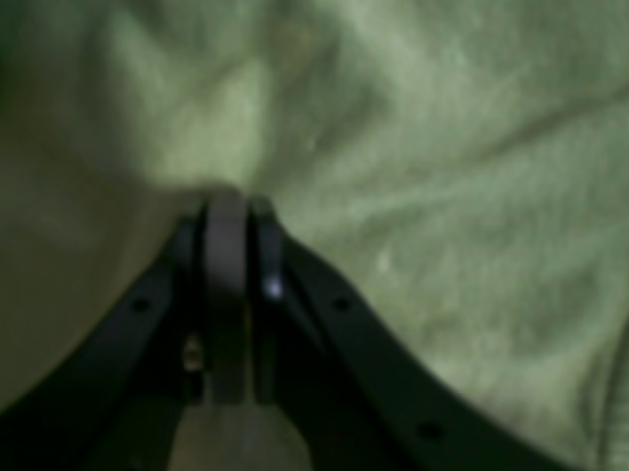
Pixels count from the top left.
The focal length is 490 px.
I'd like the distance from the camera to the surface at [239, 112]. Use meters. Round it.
Around 0.13 meters.
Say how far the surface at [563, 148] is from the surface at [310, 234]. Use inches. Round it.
About 3 inches apart.
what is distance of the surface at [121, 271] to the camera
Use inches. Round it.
I'd estimate 5 inches.
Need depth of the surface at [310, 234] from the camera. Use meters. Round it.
I'd say 0.13 meters.
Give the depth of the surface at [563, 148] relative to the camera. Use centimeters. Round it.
That's 14 centimeters.
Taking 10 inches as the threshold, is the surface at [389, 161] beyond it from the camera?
nope
